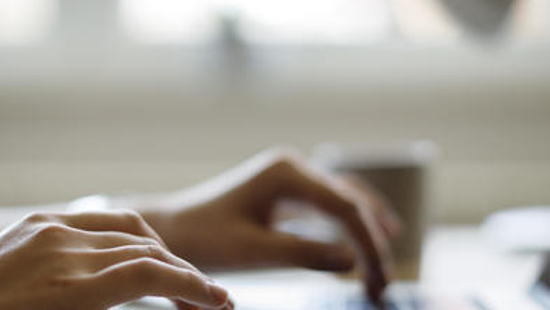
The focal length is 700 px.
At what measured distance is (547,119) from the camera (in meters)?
1.31

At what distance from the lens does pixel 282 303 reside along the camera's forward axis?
0.58 metres

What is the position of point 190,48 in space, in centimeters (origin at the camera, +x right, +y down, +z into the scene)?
(-17, -21, 137)

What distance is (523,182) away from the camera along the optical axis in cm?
123

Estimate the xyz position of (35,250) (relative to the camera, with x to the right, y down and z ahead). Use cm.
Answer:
(-14, 6, 40)

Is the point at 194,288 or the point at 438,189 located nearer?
the point at 194,288

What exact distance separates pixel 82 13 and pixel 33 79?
17 centimetres

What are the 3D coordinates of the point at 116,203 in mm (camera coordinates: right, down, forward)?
(-196, 60, 852)

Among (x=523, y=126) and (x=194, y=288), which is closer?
(x=194, y=288)

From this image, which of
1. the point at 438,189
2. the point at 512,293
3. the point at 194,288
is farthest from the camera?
the point at 438,189

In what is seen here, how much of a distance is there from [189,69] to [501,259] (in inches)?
28.6

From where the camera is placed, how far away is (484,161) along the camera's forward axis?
50.5 inches

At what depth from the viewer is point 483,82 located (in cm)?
132

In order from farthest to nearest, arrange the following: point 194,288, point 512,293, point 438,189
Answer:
point 438,189 > point 512,293 > point 194,288

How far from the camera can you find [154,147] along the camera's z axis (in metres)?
1.31

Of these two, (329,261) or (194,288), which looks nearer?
(194,288)

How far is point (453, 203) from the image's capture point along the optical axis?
1.24m

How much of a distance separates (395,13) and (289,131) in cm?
34

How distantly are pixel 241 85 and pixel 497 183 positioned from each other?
0.50 metres

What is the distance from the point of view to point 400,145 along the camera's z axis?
130 centimetres

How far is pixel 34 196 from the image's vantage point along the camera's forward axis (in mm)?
1246

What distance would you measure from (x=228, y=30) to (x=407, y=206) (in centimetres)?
63

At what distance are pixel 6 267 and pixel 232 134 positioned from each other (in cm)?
94
